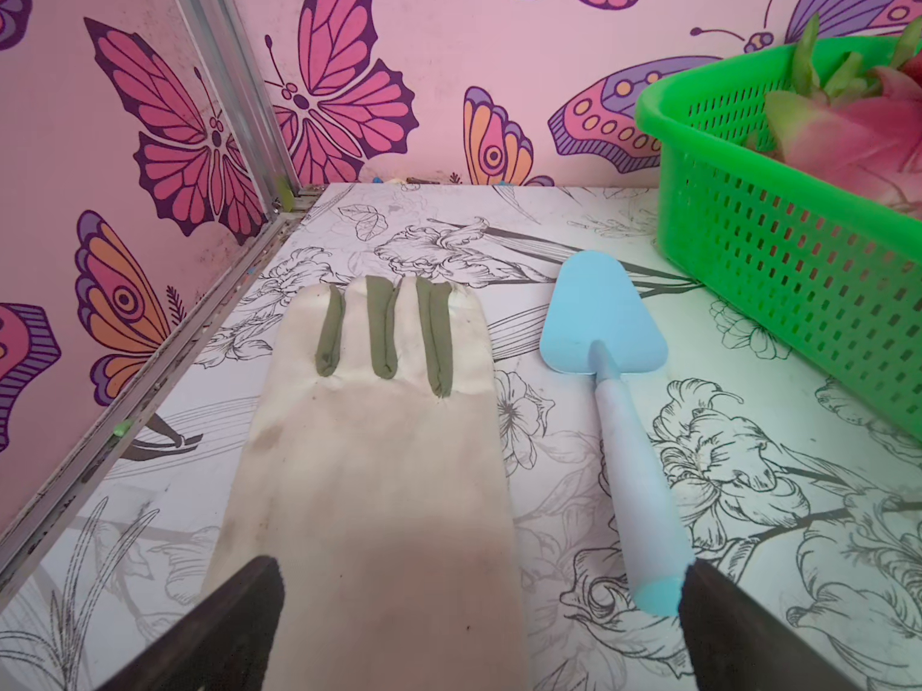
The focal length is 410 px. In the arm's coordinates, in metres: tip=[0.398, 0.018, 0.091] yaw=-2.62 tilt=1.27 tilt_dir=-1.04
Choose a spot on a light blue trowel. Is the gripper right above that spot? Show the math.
Light blue trowel: at (604, 339)
Spot straight below the gripper: (491, 662)
Error right in the picture ≈ 0.072 m
Error up in the picture ≈ 0.149 m
Picture right, in the arm's axes = (cos(yaw), sin(yaw)) = (cos(-2.62), sin(-2.62)) = (-0.867, -0.498)
Picture up, in the arm's axes = (-sin(yaw), cos(yaw)) = (0.498, -0.867)
Move = error right · picture right + error up · picture up = 0.072 · (-0.867, -0.498) + 0.149 · (0.498, -0.867) = (0.012, -0.165) m
Goal = tip + move = (0.398, 0.018) + (0.012, -0.165) = (0.410, -0.147) m
Distance to move = √(0.012² + (-0.165)²) = 0.165 m
Lined up (within 0.02 m)? 0.165 ≥ 0.02, so no
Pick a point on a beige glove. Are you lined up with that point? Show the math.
Beige glove: at (370, 496)
Spot straight below the gripper: (491, 662)
Error right in the picture ≈ -0.056 m
Error up in the picture ≈ 0.060 m
Picture right, in the arm's axes = (cos(yaw), sin(yaw)) = (cos(-2.62), sin(-2.62)) = (-0.867, -0.498)
Picture up, in the arm's axes = (-sin(yaw), cos(yaw)) = (0.498, -0.867)
Move = error right · picture right + error up · picture up = -0.056 · (-0.867, -0.498) + 0.060 · (0.498, -0.867) = (0.078, -0.024) m
Goal = tip + move = (0.398, 0.018) + (0.078, -0.024) = (0.476, -0.006) m
Distance to move = √(0.078² + (-0.024)²) = 0.082 m
Lined up (within 0.02 m)? 0.082 ≥ 0.02, so no
